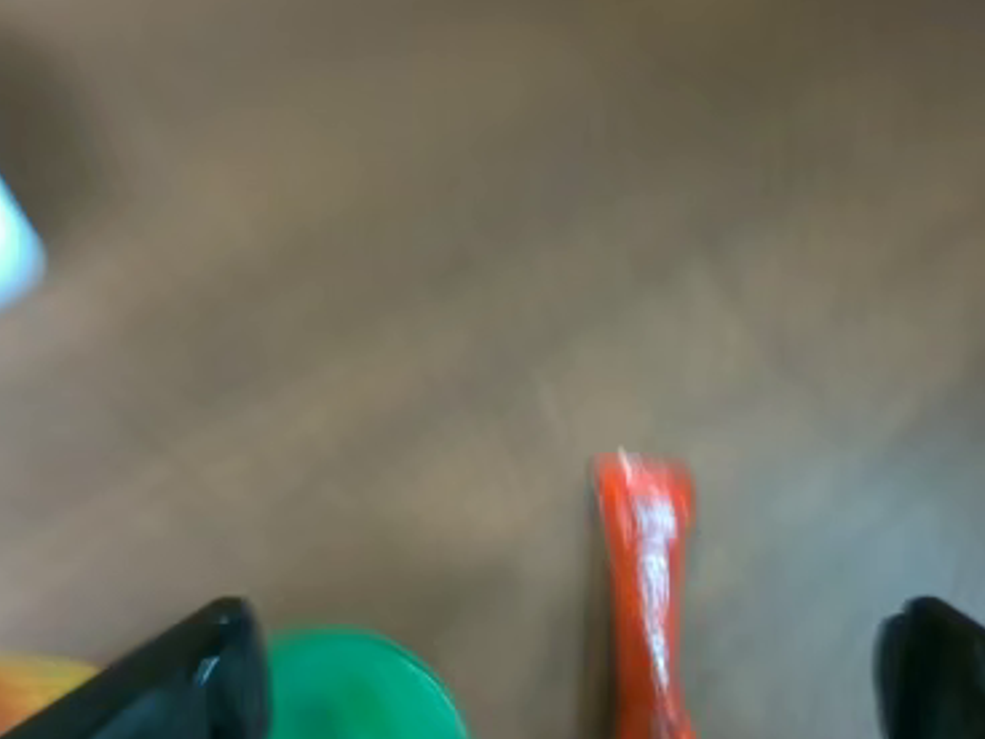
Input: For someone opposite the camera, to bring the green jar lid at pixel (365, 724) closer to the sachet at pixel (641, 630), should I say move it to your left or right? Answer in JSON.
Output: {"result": "left"}
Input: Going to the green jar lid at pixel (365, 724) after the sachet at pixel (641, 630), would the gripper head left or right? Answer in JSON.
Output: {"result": "left"}
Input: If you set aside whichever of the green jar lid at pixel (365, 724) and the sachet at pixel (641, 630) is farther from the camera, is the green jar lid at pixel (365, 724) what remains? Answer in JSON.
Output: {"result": "yes"}
